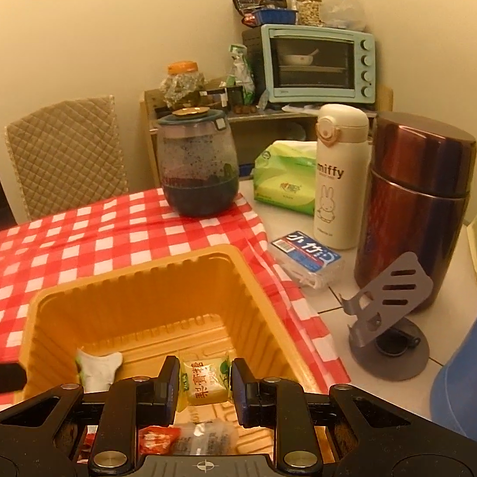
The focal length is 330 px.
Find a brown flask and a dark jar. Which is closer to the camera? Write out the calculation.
Brown flask: pixel (416, 204), depth ~ 24.1 cm
Dark jar: pixel (197, 170), depth ~ 44.8 cm
Compare the depths: 24.1 < 44.8
Answer: brown flask
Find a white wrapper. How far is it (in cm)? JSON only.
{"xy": [97, 370], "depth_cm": 26.8}
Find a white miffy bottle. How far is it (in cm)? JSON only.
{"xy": [338, 173], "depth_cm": 34.0}
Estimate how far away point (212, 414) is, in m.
0.250
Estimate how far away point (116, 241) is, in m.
0.475
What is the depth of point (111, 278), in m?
0.302
